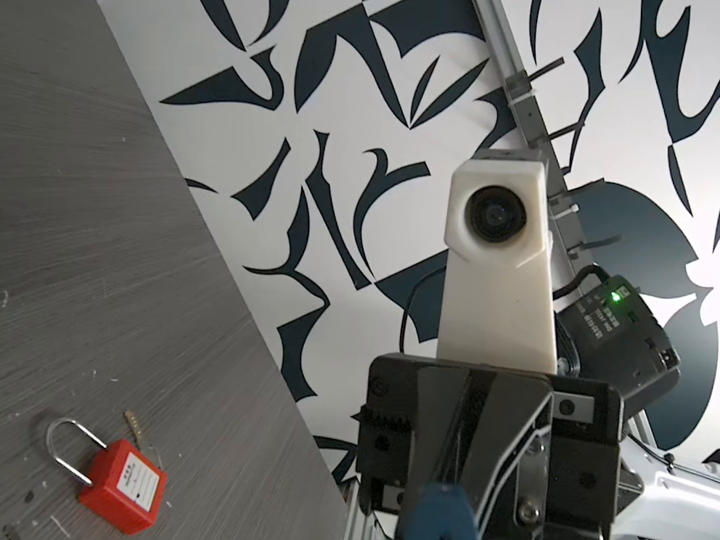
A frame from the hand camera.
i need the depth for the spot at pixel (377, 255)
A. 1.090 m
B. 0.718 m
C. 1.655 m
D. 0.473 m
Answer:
B. 0.718 m
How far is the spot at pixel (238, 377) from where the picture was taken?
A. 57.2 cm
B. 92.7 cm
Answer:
A. 57.2 cm
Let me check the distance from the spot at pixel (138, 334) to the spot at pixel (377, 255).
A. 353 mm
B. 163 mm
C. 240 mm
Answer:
A. 353 mm
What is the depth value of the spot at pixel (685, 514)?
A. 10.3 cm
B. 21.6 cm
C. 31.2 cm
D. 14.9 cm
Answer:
C. 31.2 cm
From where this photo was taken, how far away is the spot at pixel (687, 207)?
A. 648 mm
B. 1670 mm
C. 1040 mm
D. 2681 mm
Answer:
A. 648 mm
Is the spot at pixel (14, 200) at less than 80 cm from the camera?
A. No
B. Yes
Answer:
B. Yes
